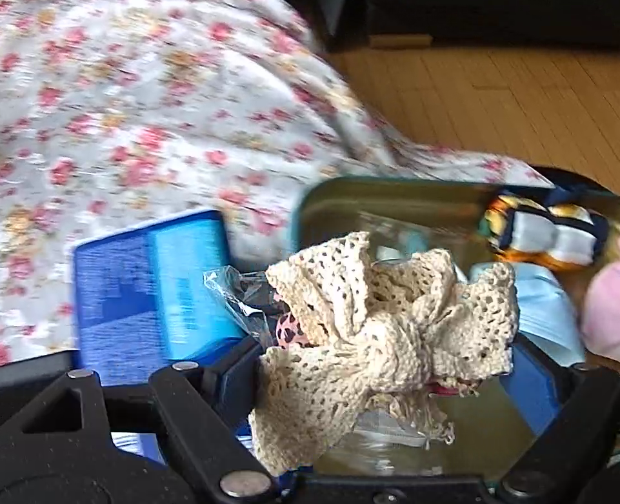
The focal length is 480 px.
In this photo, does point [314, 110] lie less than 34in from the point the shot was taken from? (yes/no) yes
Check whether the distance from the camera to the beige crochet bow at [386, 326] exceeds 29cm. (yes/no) no
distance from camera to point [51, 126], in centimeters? 38.6cm or so.
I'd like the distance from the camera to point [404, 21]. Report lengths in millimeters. Its depth is about 980mm.
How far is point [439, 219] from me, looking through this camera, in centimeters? Depth: 32.9cm.
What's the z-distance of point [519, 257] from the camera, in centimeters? Approximately 30.9cm.
